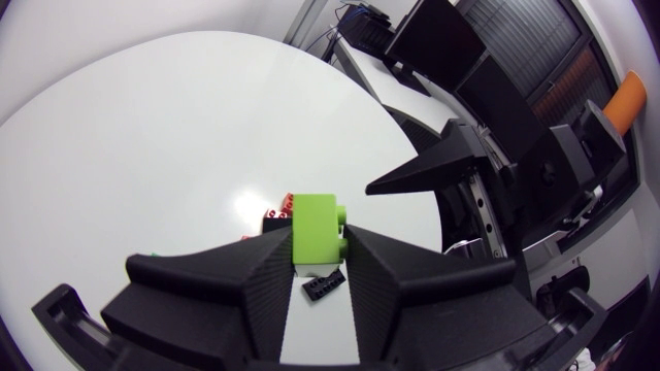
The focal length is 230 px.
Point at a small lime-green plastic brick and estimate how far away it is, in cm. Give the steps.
Pixel: (320, 216)
Opposite edges: (293, 228), (338, 228)
Size in pixels = 338 - 293 = 45 px
Real size ~ 2.1 cm
Depth = focal length * real size / size in pixels = 230 * 2.1 / 45 = 10.7 cm
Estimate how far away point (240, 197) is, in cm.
36.2
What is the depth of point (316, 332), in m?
0.284
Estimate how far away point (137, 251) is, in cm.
22.9
